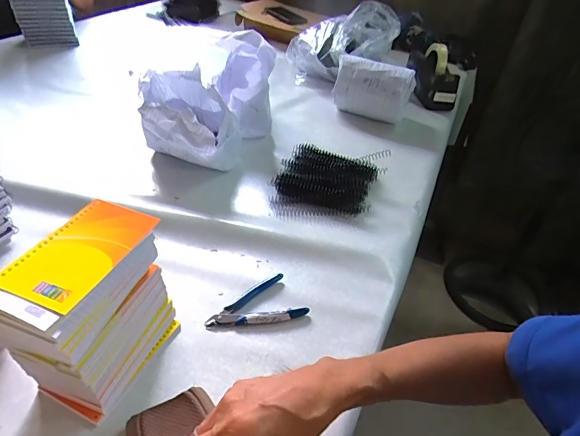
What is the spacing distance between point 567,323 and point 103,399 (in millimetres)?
417

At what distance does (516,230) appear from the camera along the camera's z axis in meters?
1.586

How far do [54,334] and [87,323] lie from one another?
0.030m

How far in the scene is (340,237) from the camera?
607 mm

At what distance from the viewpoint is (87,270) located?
0.339 metres

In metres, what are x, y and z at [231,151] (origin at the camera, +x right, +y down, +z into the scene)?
(-0.109, -0.124, 0.714)

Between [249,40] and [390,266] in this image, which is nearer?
[390,266]

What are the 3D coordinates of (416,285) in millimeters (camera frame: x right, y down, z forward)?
(550, 294, 1673)

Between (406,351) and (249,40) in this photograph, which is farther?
(249,40)

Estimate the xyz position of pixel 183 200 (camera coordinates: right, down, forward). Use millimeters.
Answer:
(-187, -31, 676)

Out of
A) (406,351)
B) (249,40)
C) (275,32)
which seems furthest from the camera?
(275,32)

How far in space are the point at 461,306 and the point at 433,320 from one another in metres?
0.175

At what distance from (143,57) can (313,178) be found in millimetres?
1033

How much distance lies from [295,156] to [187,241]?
28.9 cm

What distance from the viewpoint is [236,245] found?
1.902 feet

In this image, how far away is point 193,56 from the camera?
126.3cm

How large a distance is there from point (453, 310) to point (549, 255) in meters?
0.469

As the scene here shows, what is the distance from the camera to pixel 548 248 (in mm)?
1602

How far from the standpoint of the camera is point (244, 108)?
0.771 m

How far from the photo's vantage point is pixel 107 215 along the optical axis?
0.396 m

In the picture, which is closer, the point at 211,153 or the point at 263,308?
the point at 263,308

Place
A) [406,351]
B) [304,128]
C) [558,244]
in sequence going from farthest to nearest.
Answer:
[558,244] → [304,128] → [406,351]

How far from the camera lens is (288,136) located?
862 millimetres
